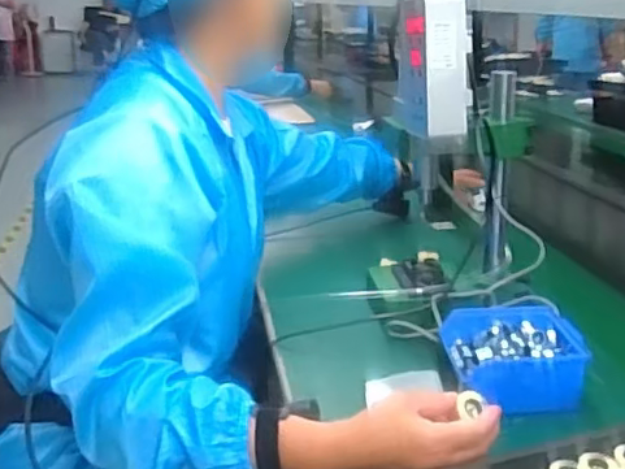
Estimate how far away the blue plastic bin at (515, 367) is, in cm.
77.9
